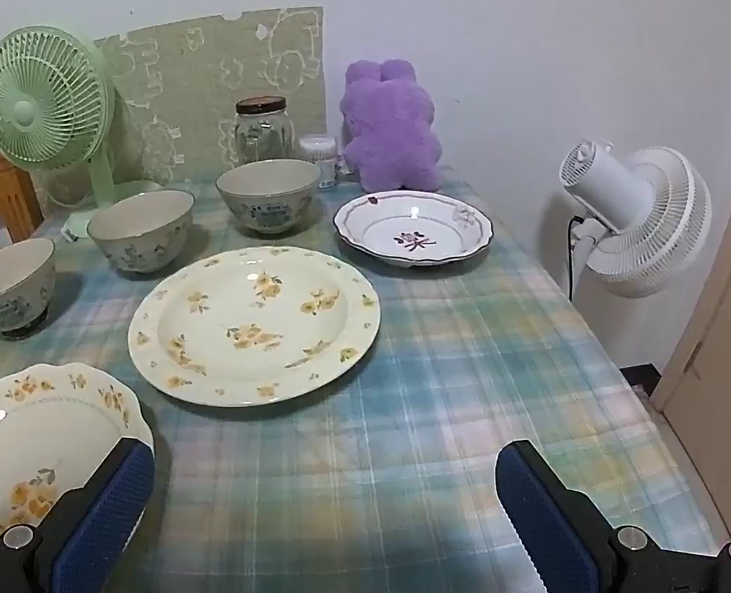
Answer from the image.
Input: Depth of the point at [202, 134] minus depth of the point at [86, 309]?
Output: 10.5 in.
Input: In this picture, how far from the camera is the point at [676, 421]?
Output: 43.8 in.
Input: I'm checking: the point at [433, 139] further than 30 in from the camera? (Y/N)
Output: N.
